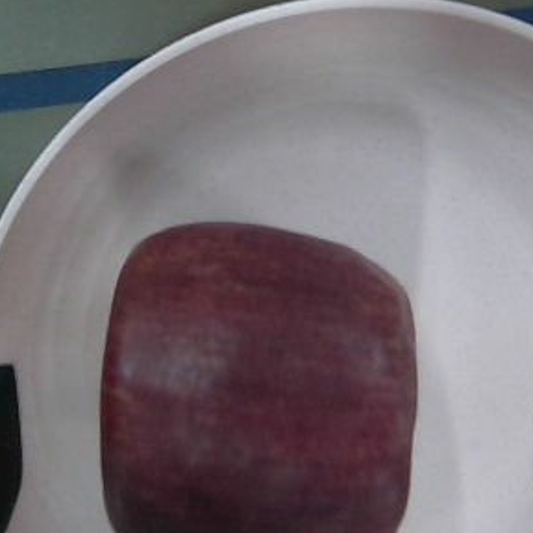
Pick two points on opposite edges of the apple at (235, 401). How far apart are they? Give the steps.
Actual size ~ 6.0 cm
Endpoints: (102, 390), (414, 417)
Size in the image = sqrt((414 - 102)**2 + (417 - 390)**2) = 313 px
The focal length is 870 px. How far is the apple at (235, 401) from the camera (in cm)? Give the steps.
Distance = focal length * actual size / size in the image = 870 * 6.0 / 313 = 16.7 cm
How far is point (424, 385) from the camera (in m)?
0.244
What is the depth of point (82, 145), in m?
0.209
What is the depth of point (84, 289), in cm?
23.3
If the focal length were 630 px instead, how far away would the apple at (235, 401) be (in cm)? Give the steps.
Distance = focal length * actual size / size in the image = 630 * 6.0 / 313 = 12.1 cm
